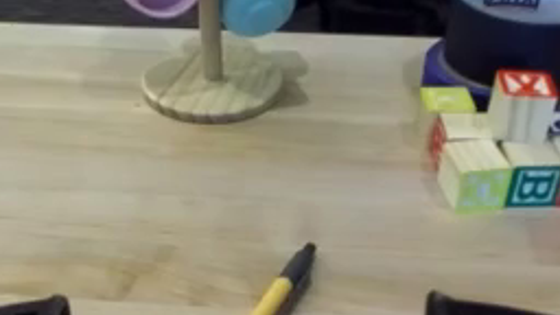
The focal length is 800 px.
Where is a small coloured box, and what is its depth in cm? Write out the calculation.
Location: (473, 171)
Endpoints: (438, 176), (510, 176)
Apparent size = 510 - 438 = 72 px
True size ≈ 4.0 cm
Distance = focal length · true size / apparent size = 800 · 4.0 / 72 = 44.4 cm
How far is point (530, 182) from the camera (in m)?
0.455
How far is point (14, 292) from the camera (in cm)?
41.2
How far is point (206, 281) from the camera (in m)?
0.419
